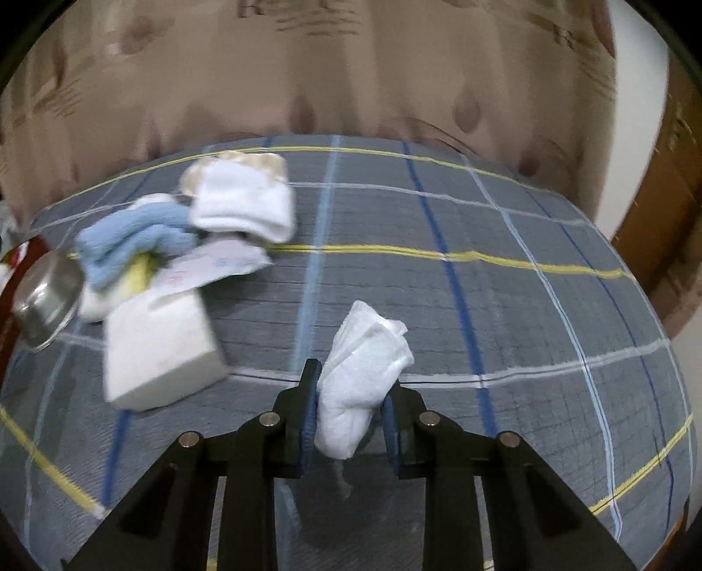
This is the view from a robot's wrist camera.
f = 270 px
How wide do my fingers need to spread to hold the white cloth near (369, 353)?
1.0 inches
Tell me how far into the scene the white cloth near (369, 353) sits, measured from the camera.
3.7 inches
